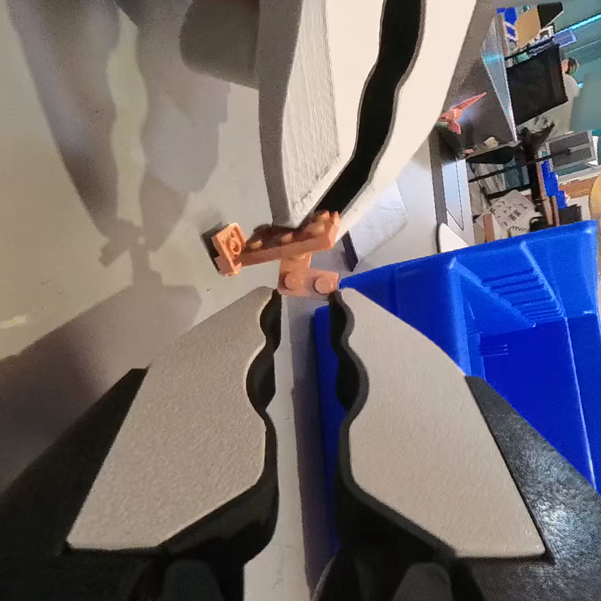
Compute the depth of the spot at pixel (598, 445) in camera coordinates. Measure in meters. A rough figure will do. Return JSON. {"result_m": 0.38}
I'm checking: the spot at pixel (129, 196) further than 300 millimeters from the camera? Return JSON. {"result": false}
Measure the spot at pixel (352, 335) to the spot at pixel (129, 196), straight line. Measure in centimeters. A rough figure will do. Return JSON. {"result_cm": 10}
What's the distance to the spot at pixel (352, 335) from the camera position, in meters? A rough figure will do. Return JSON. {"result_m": 0.11}
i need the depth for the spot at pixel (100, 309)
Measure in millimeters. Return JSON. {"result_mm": 139}
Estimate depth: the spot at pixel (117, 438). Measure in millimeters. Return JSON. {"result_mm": 78}
